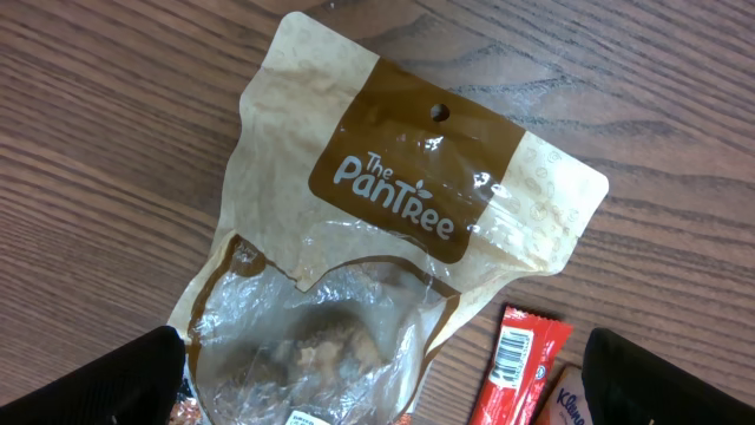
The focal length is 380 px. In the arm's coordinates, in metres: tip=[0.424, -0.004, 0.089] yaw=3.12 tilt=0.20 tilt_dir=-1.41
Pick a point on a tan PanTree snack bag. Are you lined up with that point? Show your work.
Tan PanTree snack bag: at (402, 202)
Going straight down, the gripper lands at: (382, 253)
Gap right in the image ~ 0.008 m
Gap up in the image ~ 0.022 m
Image right, in the arm's axes = (cos(yaw), sin(yaw)) = (cos(3.12), sin(3.12)) = (-1.000, 0.022)
Image up, in the arm's axes = (-sin(yaw), cos(yaw)) = (-0.022, -1.000)
Move = gap right * image right + gap up * image up = 0.008 * (-1.000, 0.022) + 0.022 * (-0.022, -1.000) = (-0.008, -0.022) m
Goal = tip + move = (0.424, -0.004) + (-0.008, -0.022) = (0.416, -0.026) m
Length of the move = sqrt((-0.008)**2 + (-0.022)**2) = 0.023 m
Lined up (within 0.02 m)? 0.023 >= 0.02, so no
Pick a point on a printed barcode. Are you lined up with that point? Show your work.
Printed barcode: at (514, 341)
Going straight down, the gripper lands at: (382, 253)
Gap right in the image ~ 0.066 m
Gap up in the image ~ -0.052 m
Image right, in the arm's axes = (cos(yaw), sin(yaw)) = (cos(3.12), sin(3.12)) = (-1.000, 0.022)
Image up, in the arm's axes = (-sin(yaw), cos(yaw)) = (-0.022, -1.000)
Move = gap right * image right + gap up * image up = 0.066 * (-1.000, 0.022) + (-0.052) * (-0.022, -1.000) = (-0.065, 0.053) m
Goal = tip + move = (0.424, -0.004) + (-0.065, 0.053) = (0.359, 0.049) m
Length of the move = sqrt((-0.065)**2 + 0.053**2) = 0.084 m
Lined up (within 0.02 m)? 0.084 >= 0.02, so no
